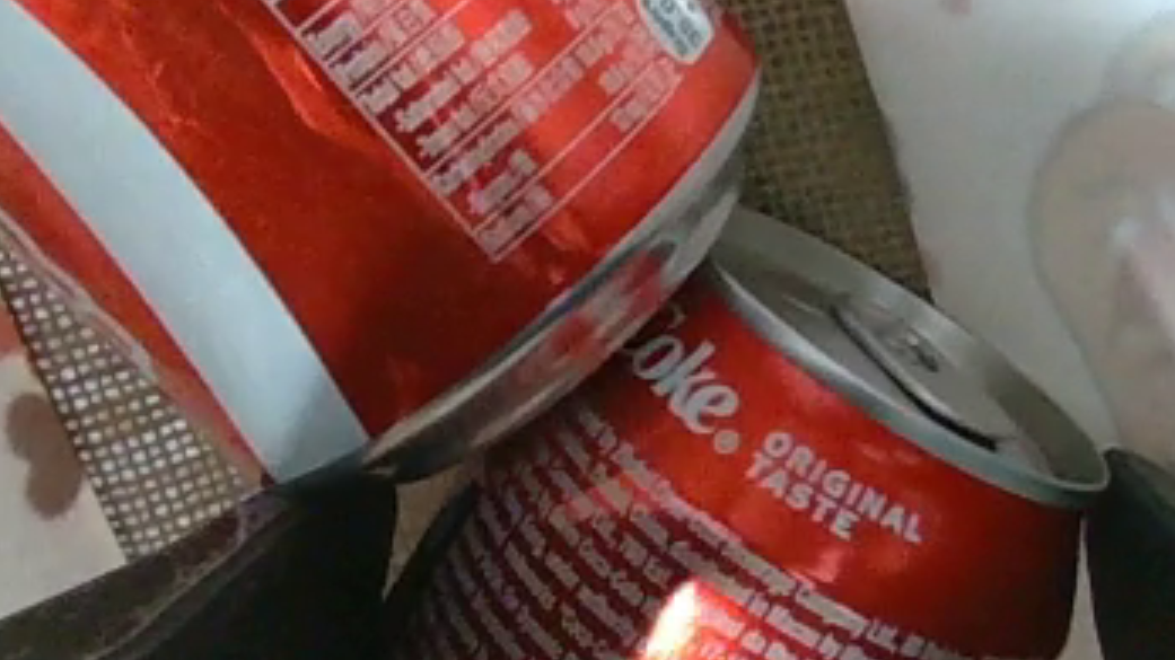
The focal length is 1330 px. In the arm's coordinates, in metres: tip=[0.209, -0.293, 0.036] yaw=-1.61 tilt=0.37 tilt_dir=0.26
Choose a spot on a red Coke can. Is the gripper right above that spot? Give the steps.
Red Coke can: pixel (736, 610)
Spot straight below the gripper: (762, 446)
Gap right in the image: about 0.003 m
Gap up in the image: about 0.013 m (measured parallel to the ground, though from here the point appears below the landing spot)
Image right, in the arm's axes = (cos(yaw), sin(yaw)) = (cos(-1.61), sin(-1.61)) = (-0.039, -0.999)
Image up, in the arm's axes = (-sin(yaw), cos(yaw)) = (0.999, -0.039)
Move = gap right * image right + gap up * image up = 0.003 * (-0.039, -0.999) + 0.013 * (0.999, -0.039) = (0.013, -0.004) m
Goal = tip + move = (0.209, -0.293) + (0.013, -0.004) = (0.222, -0.297) m
Distance to move = sqrt(0.013^2 + (-0.004)^2) = 0.014 m
Lined up (within 0.02 m)? 0.014 < 0.02, so yes
